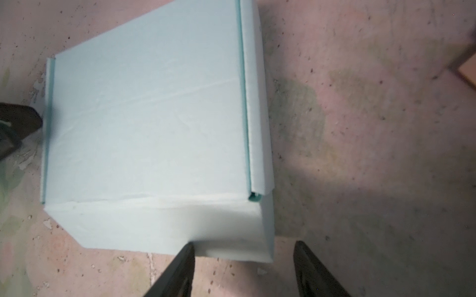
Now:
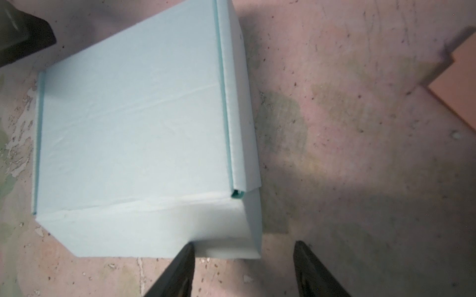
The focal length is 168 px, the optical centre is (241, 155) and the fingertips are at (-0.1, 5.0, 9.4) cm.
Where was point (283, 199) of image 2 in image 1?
[299, 190]
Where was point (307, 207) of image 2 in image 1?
[325, 198]
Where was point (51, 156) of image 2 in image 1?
[60, 146]
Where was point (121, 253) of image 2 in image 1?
[129, 247]
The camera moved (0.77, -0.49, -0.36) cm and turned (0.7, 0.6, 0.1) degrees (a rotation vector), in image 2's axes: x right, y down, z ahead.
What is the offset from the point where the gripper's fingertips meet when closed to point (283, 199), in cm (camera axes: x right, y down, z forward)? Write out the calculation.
In image 1: (299, 190)
Lens distortion: small
With the camera's turn undone = (299, 190) rotated by (-0.7, -0.6, -0.1) degrees = (297, 192)
Shift in x = 297 − 283 = 14 px
Pixels from centre = 297 − 241 = 56 px
Depth = (focal length × move right − pixels from centre × move ahead) / shift = (168 × 0.77 − 56 × (-0.36)) / 14 = (129.36 − (-20.16)) / 14 = 149.52 / 14 = 10.7 cm
Right of the camera ≈ 2.6 cm
Down from the camera ≈ 2.6 cm
Offset = (right, down, depth) − fingertips = (2.6, 2.6, 10.7) − (-0.1, 5.0, 9.4) = (2.7, -2.4, 1.3) cm
Would closing now pinch that exact spot? no
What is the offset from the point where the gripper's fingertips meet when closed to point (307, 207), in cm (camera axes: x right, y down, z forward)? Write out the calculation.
In image 1: (325, 198)
Lens distortion: small
With the camera's turn undone = (325, 198) rotated by (-0.7, -0.6, -0.1) degrees = (323, 200)
Shift in x = 323 − 307 = 16 px
Pixels from centre = 323 − 241 = 82 px
Depth = (focal length × move right − pixels from centre × move ahead) / shift = (168 × 0.77 − 82 × (-0.36)) / 16 = (129.36 − (-29.52)) / 16 = 158.88 / 16 = 9.9 cm
Right of the camera ≈ 3.9 cm
Down from the camera ≈ 2.9 cm
Offset = (right, down, depth) − fingertips = (3.9, 2.9, 9.9) − (-0.1, 5.0, 9.4) = (4.0, -2.1, 0.5) cm
Would closing now pinch that exact spot? maybe
